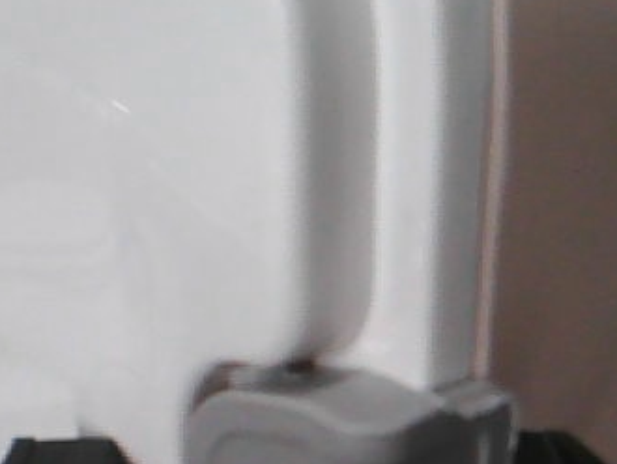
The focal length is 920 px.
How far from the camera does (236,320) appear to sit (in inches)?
3.66

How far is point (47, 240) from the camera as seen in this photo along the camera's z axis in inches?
4.45

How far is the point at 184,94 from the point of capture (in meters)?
0.090

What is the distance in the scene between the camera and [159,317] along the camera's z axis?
3.98 inches

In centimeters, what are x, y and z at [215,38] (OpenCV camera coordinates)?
(-0.9, -1.8, 8.6)

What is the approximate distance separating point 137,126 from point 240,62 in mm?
16

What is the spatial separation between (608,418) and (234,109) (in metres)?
0.070

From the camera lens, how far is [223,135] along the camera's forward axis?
0.089 m

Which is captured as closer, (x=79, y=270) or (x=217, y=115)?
(x=217, y=115)

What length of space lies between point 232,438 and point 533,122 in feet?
0.140

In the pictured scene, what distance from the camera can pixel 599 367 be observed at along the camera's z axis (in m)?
0.116

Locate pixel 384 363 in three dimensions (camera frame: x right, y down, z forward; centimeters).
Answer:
(0.7, 1.3, 9.2)

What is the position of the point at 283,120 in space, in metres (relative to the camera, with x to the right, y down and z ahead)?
(-0.002, -0.010, 0.084)

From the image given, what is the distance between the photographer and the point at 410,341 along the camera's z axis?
89 millimetres

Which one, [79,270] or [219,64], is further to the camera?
[79,270]

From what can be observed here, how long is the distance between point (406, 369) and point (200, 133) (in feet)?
0.100

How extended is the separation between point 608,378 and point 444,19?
0.194 feet

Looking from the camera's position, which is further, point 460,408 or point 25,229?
point 25,229

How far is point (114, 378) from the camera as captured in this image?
109mm

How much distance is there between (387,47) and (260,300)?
27 millimetres

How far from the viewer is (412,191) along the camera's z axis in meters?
0.087
